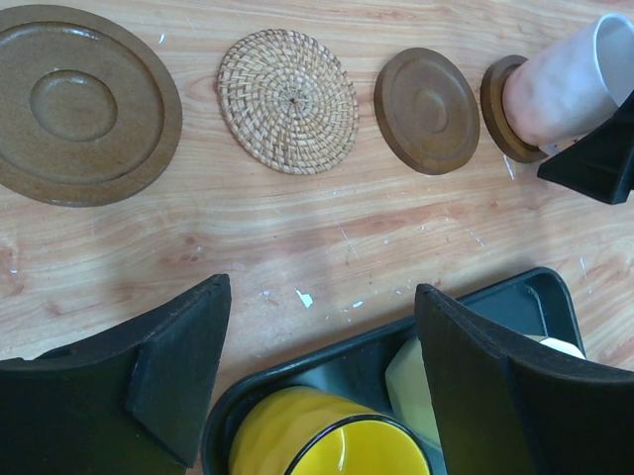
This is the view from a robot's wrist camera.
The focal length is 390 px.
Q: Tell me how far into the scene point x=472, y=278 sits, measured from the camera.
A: 337 millimeters
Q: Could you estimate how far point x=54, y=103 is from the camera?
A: 205 millimeters
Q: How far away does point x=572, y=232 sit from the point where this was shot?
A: 414 millimeters
